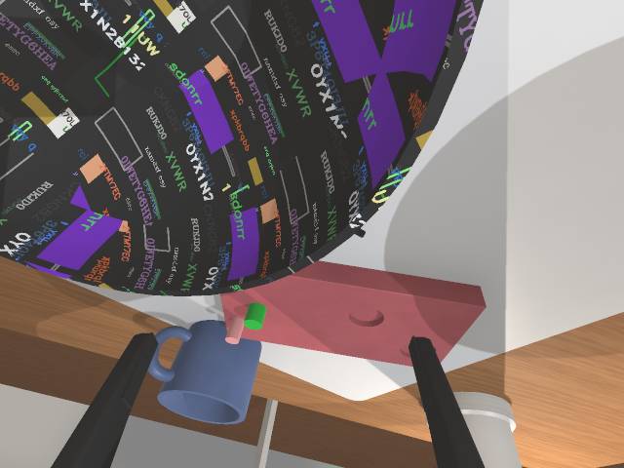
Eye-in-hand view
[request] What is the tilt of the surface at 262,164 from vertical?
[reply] 48 degrees.
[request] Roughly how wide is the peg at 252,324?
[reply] 1.4 centimeters.
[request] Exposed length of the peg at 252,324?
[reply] 1.5 centimeters.
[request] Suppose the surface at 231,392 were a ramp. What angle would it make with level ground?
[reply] 90 degrees.
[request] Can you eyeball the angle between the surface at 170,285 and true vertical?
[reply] 6 degrees.
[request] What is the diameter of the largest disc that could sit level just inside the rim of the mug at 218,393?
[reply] 6.8 centimeters.
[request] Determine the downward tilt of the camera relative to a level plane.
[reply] 46 degrees.
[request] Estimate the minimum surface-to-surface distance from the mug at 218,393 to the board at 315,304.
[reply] 0.8 centimeters.
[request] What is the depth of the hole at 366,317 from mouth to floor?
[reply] 0.5 centimeters.
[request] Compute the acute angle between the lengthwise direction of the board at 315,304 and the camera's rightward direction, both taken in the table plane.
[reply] 5 degrees.
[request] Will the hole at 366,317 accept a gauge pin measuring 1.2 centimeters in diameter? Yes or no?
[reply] Yes.
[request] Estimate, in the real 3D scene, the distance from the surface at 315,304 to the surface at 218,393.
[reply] 11.3 centimeters.
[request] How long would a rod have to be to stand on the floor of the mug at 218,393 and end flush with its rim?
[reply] 5.9 centimeters.
